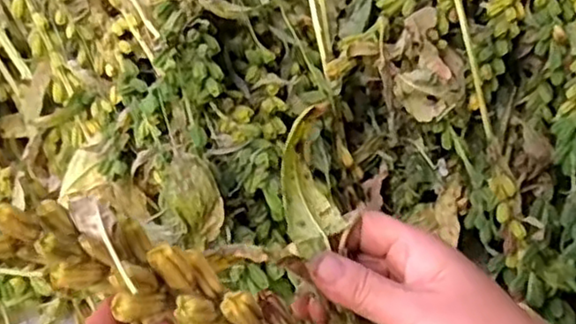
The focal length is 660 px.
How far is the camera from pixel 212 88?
0.70m

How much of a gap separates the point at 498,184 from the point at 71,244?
0.61 metres

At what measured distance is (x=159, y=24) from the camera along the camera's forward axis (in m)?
0.73

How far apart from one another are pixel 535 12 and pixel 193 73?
436 millimetres

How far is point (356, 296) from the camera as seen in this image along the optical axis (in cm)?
32.2

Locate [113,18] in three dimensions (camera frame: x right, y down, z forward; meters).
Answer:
(-0.213, -0.175, 0.809)

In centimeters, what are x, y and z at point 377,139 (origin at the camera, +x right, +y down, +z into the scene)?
(11.6, -2.8, 85.7)

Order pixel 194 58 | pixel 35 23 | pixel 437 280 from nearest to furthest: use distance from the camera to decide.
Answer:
1. pixel 437 280
2. pixel 194 58
3. pixel 35 23

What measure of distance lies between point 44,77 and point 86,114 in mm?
91

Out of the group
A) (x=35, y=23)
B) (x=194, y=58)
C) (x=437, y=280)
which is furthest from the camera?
(x=35, y=23)

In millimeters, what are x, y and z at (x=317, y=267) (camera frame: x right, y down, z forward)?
(15, 52, 329)

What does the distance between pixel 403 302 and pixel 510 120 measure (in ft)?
1.84

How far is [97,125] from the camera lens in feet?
2.53

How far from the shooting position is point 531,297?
74.0 cm

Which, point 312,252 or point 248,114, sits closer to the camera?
point 312,252

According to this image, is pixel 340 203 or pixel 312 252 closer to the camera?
pixel 312 252

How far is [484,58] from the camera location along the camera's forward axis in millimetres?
801

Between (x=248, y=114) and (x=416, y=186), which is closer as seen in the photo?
(x=248, y=114)

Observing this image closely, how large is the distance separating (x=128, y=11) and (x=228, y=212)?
0.29 meters

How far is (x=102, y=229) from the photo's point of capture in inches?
10.55

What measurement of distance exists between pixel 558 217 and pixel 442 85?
20.0 cm

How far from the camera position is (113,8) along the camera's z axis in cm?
81.1

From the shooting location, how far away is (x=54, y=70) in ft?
2.60
